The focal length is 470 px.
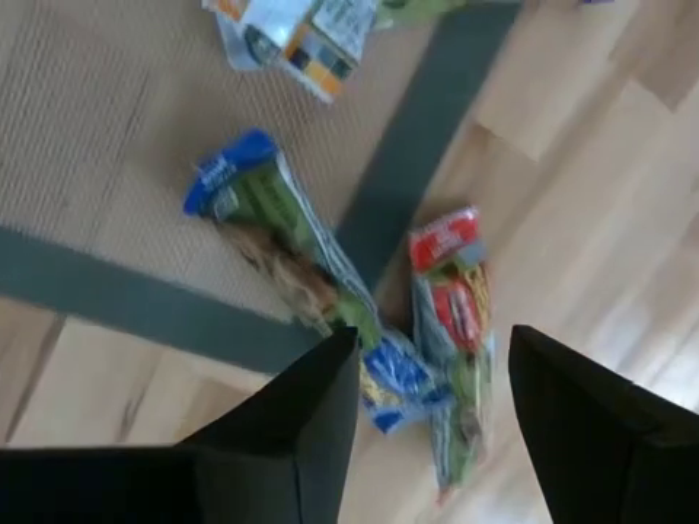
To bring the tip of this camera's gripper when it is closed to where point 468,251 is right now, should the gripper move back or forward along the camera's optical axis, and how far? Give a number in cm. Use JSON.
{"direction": "forward", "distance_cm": 7.2}

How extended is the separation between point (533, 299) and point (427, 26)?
0.404 feet

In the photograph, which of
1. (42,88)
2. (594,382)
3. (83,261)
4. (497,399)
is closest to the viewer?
(594,382)

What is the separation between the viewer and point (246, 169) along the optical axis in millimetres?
156

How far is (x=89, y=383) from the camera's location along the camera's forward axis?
7.52 inches

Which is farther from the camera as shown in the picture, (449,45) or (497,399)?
(497,399)

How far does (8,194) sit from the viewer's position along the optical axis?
16.3cm

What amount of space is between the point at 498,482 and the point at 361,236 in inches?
6.36

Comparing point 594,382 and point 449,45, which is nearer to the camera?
point 594,382

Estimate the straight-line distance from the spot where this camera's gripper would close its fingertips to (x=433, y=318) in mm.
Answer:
71

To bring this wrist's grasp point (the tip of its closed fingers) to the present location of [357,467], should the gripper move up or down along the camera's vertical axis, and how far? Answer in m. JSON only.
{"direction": "down", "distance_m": 0.081}

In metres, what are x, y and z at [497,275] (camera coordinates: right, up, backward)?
(0.065, -0.006, -0.202)

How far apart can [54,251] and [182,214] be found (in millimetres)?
45

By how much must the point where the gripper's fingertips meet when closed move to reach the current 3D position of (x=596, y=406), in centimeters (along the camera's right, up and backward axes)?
(1.6, -0.2, 4.3)

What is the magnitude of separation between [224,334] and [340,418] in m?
0.121

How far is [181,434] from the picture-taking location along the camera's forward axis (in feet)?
0.675

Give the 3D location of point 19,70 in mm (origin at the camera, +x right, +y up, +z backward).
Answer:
(-100, 58, -151)

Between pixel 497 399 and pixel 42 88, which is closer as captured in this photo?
pixel 42 88

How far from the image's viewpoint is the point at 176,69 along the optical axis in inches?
6.17

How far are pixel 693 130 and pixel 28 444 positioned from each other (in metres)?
0.304

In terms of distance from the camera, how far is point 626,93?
182 mm

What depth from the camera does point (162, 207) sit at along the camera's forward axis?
0.172 meters

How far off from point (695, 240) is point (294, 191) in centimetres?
19.0

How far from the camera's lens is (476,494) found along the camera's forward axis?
249 mm

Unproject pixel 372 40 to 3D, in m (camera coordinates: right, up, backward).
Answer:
(0.008, 0.076, -0.162)

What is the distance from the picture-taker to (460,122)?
0.579 feet

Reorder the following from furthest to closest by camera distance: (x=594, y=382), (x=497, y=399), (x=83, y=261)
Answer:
(x=497, y=399)
(x=83, y=261)
(x=594, y=382)
